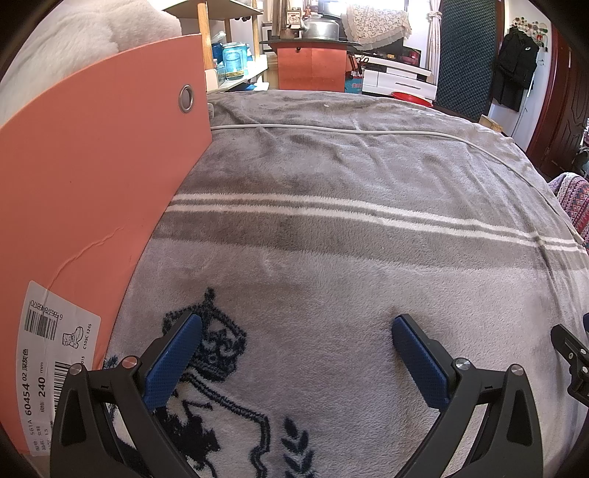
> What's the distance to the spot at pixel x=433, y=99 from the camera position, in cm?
144 cm.
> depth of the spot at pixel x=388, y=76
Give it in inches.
55 in.
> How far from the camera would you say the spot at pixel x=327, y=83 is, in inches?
45 in.
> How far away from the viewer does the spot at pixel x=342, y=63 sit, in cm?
100 cm.
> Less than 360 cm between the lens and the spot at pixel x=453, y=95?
Yes.
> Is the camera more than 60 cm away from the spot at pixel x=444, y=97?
Yes.
